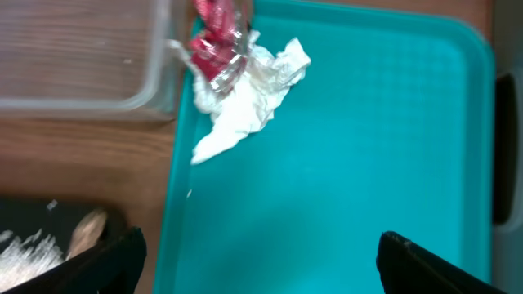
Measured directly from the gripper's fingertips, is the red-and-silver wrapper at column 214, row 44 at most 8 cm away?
No
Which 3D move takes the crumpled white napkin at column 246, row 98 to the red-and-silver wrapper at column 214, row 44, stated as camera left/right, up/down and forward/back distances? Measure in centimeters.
2.7 cm to the left, then 4.4 cm up, then 1.4 cm back
